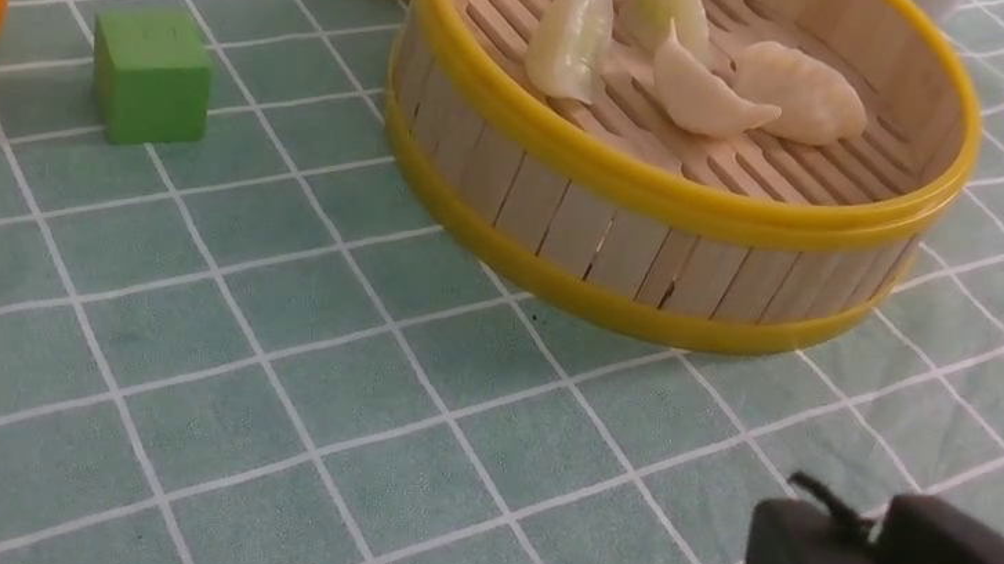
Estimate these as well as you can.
1. gripper aperture needed for the green cube @ column 151, row 60? Give it in centimetres.
4.2 cm
2. Camera-to-green cube @ column 151, row 60 range? Give it in centimetres.
45.4 cm
